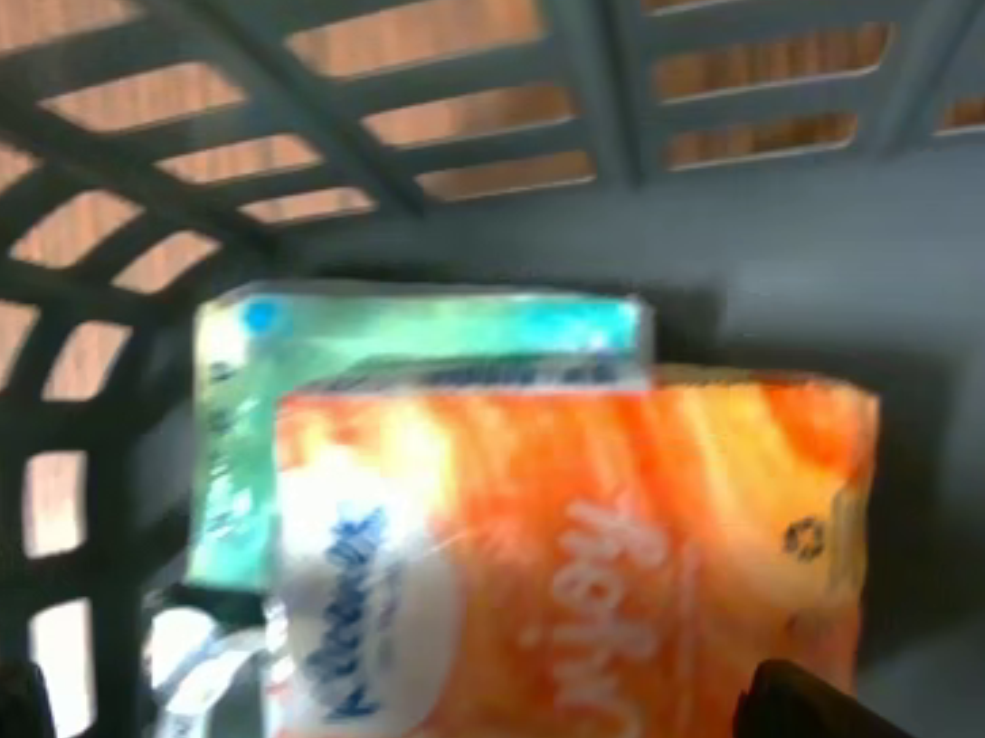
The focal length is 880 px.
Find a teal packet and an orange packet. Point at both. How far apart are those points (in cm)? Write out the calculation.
Teal packet: at (286, 335), depth ≈ 14.5 cm
Orange packet: at (563, 552), depth ≈ 10.8 cm
Difference in the image plane ≈ 4.8 cm
Depth difference = 14.5 − 10.8 = 3.7 cm
Straight-line distance = √(difference in the image plane² + depth difference²) = √(4.8² + 3.7²) = 6.1 cm
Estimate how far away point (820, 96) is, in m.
0.114
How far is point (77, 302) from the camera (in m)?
0.152
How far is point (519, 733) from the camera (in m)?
0.110
